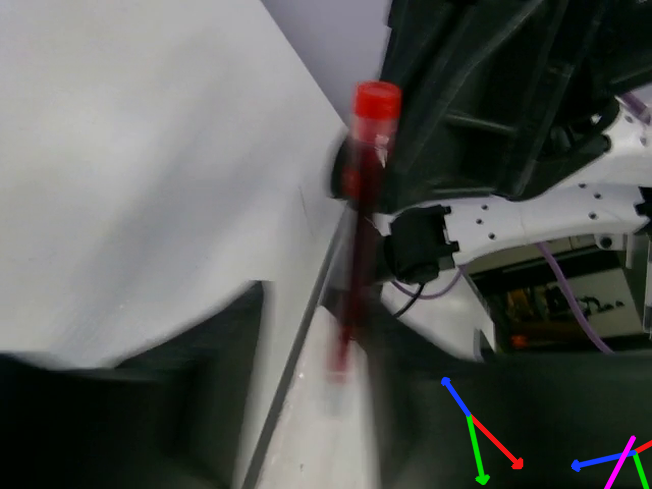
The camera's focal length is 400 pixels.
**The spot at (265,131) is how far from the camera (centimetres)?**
approximately 50.7cm

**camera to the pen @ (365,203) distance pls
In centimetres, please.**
approximately 10.0cm

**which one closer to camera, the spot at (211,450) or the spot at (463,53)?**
the spot at (211,450)

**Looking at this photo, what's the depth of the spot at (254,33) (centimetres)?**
approximately 55.2cm

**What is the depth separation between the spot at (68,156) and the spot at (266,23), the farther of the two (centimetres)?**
approximately 28.3cm

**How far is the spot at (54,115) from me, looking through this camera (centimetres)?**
approximately 30.2cm

